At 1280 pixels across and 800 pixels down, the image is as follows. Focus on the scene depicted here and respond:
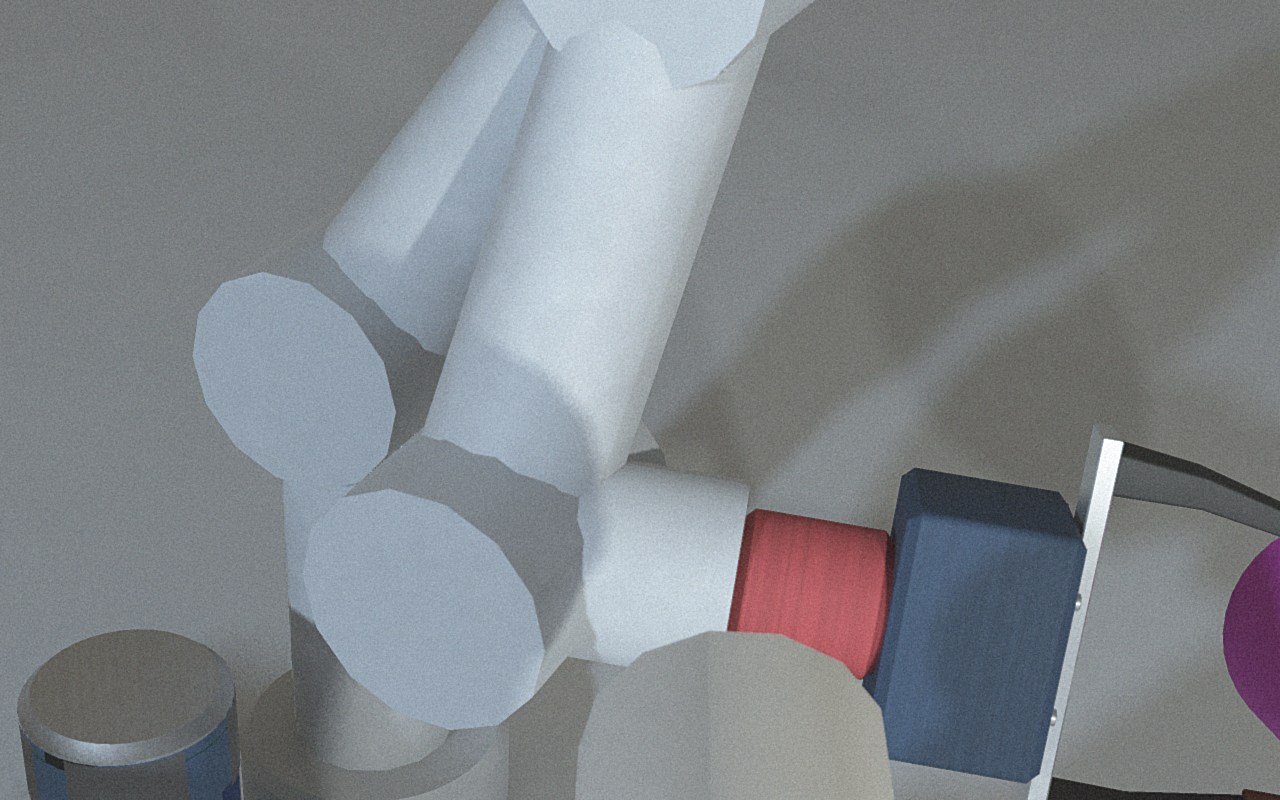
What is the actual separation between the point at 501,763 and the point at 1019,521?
27.0 centimetres

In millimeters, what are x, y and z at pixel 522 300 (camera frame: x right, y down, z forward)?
(-32, -27, 556)

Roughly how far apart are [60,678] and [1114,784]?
1.329 feet

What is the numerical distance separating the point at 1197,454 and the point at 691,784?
0.72 metres

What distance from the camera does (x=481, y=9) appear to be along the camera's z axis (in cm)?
156.4

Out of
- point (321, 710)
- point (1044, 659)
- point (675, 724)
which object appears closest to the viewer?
point (675, 724)

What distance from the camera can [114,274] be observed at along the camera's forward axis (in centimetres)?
115.4

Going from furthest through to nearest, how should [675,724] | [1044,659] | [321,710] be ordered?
[321,710] > [1044,659] > [675,724]

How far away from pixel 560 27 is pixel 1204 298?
2.351ft

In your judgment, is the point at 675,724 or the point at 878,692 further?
the point at 878,692

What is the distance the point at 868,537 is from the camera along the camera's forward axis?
579 mm

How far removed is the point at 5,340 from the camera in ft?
3.55

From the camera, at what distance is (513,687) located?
55.8 cm

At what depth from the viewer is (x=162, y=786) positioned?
2.042 feet

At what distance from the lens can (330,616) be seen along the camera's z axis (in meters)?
0.58

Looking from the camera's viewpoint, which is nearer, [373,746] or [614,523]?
[614,523]

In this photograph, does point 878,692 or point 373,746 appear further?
point 373,746

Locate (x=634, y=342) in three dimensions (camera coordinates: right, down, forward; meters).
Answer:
(-0.002, -0.016, 0.564)

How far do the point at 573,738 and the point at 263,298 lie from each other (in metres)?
0.26

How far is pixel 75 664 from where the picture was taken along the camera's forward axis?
647mm

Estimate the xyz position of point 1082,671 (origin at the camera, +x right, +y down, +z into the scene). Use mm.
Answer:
(186, 114, 867)

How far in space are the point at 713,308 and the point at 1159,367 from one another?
243 mm

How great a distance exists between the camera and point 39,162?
1.28 metres
